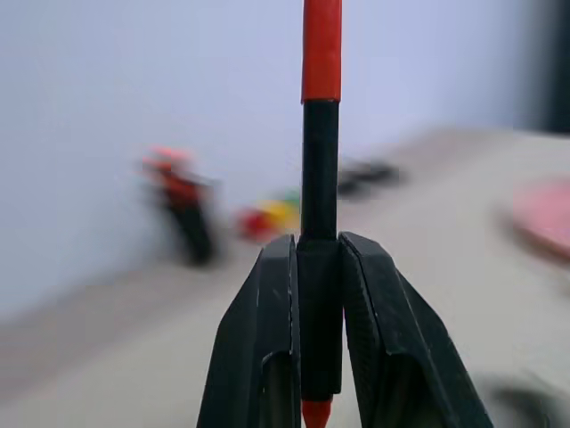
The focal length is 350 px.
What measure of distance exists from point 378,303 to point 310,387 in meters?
0.041

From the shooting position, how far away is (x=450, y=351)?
0.061 m

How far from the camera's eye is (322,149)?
96 millimetres

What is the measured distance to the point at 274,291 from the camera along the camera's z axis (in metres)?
0.071

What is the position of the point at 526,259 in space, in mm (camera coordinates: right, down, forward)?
(288, 54, 413)

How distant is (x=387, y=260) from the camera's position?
0.079 meters

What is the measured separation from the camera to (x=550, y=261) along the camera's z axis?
0.401 m

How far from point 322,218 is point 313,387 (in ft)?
0.149

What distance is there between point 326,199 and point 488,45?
1007 mm

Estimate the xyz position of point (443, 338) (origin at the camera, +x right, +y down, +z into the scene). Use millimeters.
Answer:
(29, 23, 63)

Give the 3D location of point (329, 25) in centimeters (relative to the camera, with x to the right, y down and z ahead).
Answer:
(1.2, -5.0, 9.2)

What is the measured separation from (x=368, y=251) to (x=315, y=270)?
0.052 ft

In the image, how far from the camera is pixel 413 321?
6.4cm

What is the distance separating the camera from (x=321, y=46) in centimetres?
9.3

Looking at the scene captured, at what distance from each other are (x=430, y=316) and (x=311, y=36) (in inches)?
2.95

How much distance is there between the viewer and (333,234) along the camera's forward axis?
0.321ft

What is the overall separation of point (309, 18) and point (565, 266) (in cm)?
44.2

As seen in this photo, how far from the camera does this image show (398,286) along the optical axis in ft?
0.233
